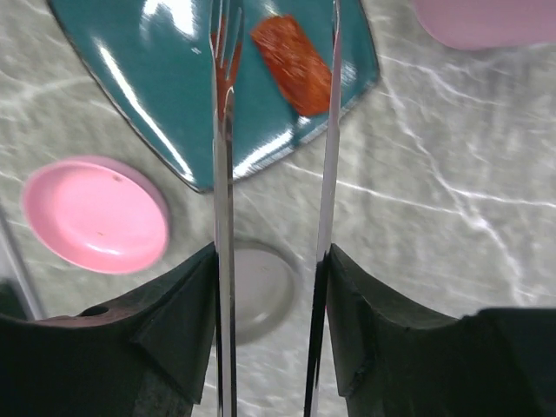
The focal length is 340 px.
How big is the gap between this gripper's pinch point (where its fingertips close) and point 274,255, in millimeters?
174

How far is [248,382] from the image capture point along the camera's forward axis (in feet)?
1.282

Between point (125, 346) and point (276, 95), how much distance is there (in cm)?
22.3

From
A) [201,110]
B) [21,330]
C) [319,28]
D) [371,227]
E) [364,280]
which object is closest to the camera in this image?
[21,330]

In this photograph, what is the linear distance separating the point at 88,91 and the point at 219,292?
0.220 metres

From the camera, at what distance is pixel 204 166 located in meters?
0.269

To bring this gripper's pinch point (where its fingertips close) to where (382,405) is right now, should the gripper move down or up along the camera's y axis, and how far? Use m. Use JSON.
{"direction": "down", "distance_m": 0.020}

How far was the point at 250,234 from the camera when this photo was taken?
0.316m

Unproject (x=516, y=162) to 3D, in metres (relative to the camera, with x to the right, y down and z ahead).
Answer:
(0.203, -0.038, 0.296)

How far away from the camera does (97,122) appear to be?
27.4 centimetres

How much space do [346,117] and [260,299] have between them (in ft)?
0.624

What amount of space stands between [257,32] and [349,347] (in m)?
0.216

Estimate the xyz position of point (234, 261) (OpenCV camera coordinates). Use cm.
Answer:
(-4.7, 5.1, 32.3)

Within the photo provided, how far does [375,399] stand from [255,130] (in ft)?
0.727

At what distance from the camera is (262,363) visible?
380mm

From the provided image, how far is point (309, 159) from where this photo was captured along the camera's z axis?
290mm

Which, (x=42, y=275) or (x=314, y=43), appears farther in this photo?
(x=42, y=275)

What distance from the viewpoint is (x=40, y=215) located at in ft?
0.916

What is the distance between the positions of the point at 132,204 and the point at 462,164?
0.942 feet

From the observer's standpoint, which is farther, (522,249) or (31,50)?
(522,249)

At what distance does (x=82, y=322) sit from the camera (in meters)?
0.062

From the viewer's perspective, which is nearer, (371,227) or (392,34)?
(392,34)

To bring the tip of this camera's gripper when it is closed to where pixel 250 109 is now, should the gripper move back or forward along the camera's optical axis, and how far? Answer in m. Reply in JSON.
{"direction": "forward", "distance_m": 0.109}

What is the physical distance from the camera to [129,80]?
0.810 ft

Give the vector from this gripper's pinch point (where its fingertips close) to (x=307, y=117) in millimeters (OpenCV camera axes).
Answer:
(23, -85, 106)

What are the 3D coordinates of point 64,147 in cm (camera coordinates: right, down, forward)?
(-18.2, -4.9, 28.1)

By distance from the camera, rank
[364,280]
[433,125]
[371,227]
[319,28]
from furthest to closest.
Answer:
1. [371,227]
2. [433,125]
3. [319,28]
4. [364,280]
